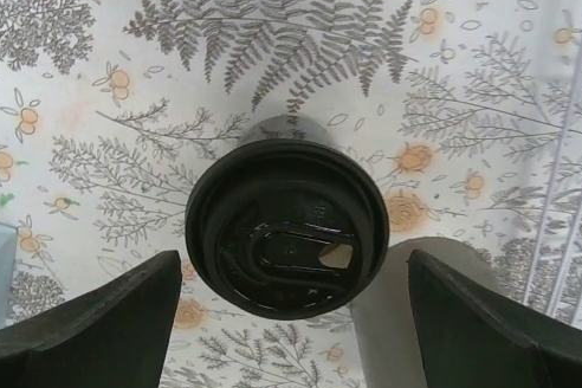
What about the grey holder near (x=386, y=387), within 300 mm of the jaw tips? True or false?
True

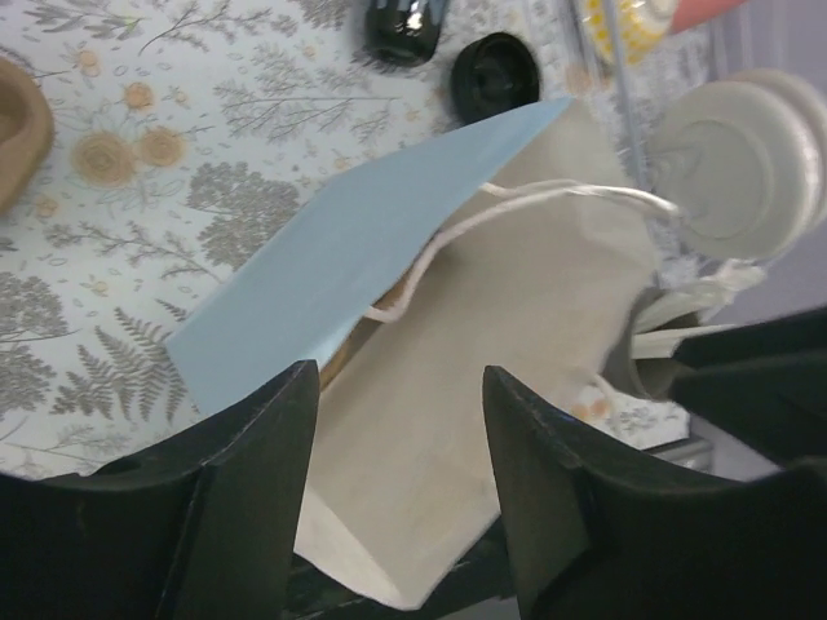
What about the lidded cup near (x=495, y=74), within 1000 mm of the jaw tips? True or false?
True

